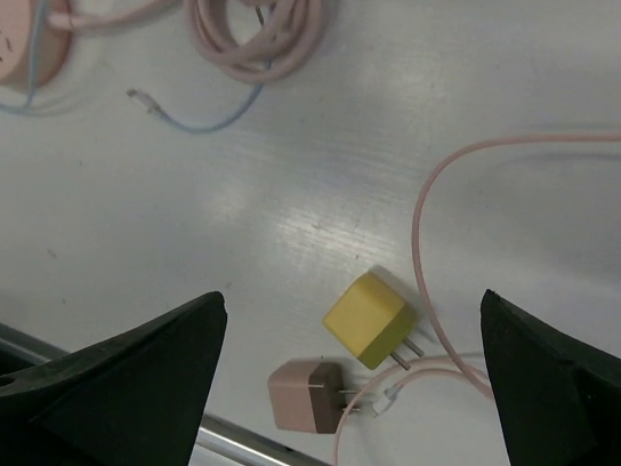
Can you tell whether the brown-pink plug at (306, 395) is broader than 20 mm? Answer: Yes.
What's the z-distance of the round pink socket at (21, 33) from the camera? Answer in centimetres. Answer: It's roughly 29.6 cm from the lens.
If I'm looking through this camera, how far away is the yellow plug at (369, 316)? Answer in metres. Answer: Depth: 0.267 m.
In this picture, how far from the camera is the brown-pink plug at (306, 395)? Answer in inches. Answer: 11.4 in from the camera.
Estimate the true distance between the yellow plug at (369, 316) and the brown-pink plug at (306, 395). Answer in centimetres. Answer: It's about 7.2 cm.
